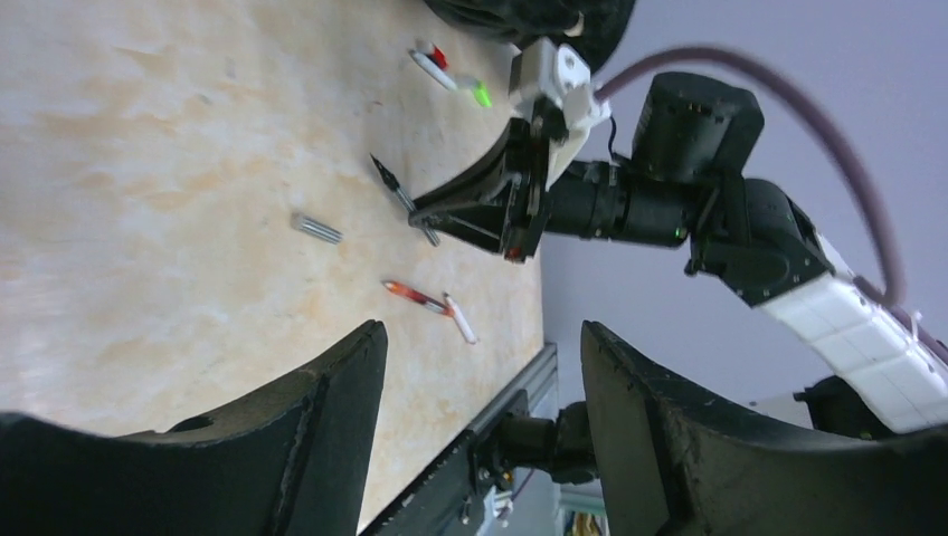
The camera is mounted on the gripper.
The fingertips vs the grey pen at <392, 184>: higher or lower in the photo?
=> Lower.
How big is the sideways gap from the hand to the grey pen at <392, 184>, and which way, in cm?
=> 7 centimetres to the left.
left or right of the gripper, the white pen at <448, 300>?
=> Left.
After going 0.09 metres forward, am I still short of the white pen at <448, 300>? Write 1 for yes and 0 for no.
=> 1
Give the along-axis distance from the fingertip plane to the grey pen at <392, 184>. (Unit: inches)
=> About 9 inches.
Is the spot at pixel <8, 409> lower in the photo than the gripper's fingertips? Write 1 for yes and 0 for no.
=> 1.
